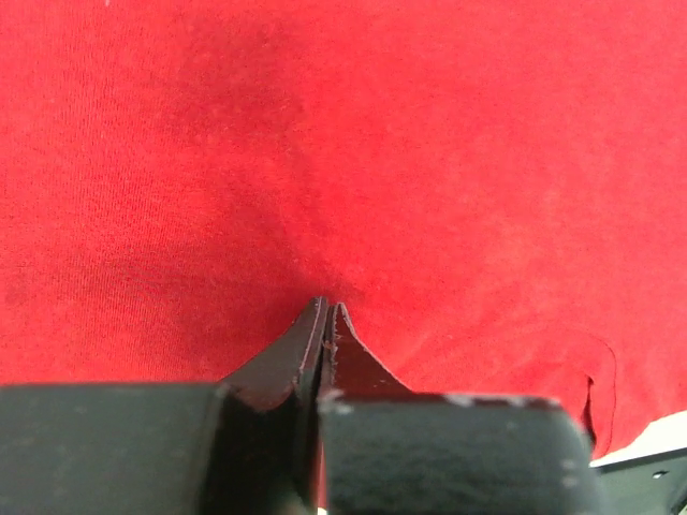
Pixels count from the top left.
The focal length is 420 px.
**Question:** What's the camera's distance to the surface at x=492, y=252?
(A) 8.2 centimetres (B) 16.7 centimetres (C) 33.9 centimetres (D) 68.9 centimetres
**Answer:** (B)

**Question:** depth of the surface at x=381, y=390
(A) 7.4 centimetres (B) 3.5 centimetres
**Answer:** (A)

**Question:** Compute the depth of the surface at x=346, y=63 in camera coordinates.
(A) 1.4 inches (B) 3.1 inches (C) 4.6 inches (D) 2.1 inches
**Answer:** (C)

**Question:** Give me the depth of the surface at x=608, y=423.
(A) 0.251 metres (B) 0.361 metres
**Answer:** (A)

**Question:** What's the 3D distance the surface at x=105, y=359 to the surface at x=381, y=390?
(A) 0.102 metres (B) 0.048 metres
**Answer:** (A)

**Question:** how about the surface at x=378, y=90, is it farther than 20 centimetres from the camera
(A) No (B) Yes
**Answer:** (A)

